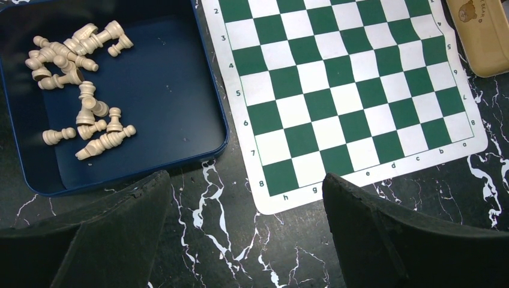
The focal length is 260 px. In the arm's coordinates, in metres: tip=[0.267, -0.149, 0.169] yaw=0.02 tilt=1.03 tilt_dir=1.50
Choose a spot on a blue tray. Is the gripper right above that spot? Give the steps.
Blue tray: pixel (154, 82)
Where the gripper would land: (228, 181)
Error right in the picture ≈ -0.089 m
Error up in the picture ≈ 0.116 m
Picture right, in the arm's axes = (cos(yaw), sin(yaw)) = (cos(0.02), sin(0.02)) = (1.000, 0.020)
Picture up, in the arm's axes = (-sin(yaw), cos(yaw)) = (-0.020, 1.000)
Move = error right × picture right + error up × picture up = -0.089 × (1.000, 0.020) + 0.116 × (-0.020, 1.000) = (-0.091, 0.114) m
Target = tip + move = (0.267, -0.149) + (-0.091, 0.114) = (0.176, -0.035) m
Length of the move = √((-0.091)² + 0.114²) = 0.146 m
Lined up (within 0.02 m)? 0.146 ≥ 0.02, so no
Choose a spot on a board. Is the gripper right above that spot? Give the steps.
Board: pixel (354, 106)
Where the gripper would land: (228, 181)
Error right in the picture ≈ 0.160 m
Error up in the picture ≈ 0.097 m
Picture right, in the arm's axes = (cos(yaw), sin(yaw)) = (cos(0.02), sin(0.02)) = (1.000, 0.020)
Picture up, in the arm's axes = (-sin(yaw), cos(yaw)) = (-0.020, 1.000)
Move = error right × picture right + error up × picture up = 0.160 × (1.000, 0.020) + 0.097 × (-0.020, 1.000) = (0.158, 0.100) m
Target = tip + move = (0.267, -0.149) + (0.158, 0.100) = (0.425, -0.049) m
Length of the move = √(0.158² + 0.100²) = 0.187 m
Lined up (within 0.02 m)? 0.187 ≥ 0.02, so no
